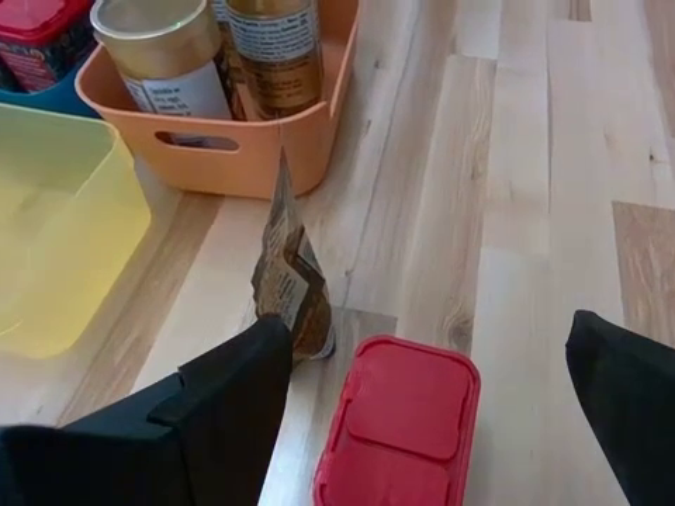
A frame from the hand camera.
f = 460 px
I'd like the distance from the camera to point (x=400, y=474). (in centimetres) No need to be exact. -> That's 15 centimetres.
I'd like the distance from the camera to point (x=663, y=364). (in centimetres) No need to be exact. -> That's 7 centimetres.
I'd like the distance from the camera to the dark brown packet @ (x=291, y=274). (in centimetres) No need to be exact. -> That's 21 centimetres.
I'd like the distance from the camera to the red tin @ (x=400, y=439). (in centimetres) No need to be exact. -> That's 15 centimetres.
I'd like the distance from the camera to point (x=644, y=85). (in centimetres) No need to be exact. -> That's 36 centimetres.
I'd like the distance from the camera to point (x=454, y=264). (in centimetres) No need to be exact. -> That's 28 centimetres.
